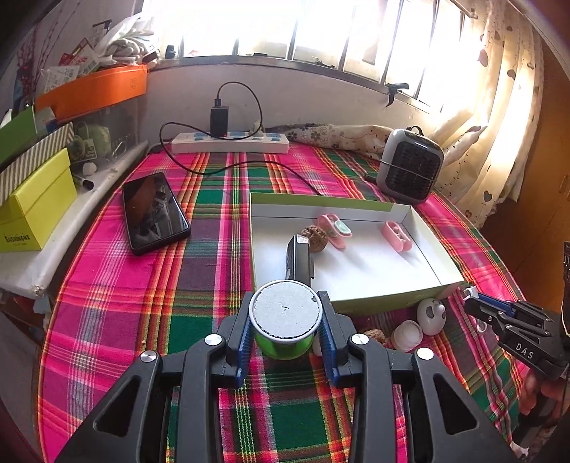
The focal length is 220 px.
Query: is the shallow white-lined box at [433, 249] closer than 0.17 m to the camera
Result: No.
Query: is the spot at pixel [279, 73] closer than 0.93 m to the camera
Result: Yes.
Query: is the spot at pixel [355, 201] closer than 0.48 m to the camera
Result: Yes.
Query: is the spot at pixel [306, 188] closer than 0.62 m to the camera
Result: Yes.
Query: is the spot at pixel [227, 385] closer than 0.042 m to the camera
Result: No.
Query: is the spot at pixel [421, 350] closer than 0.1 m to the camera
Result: Yes.
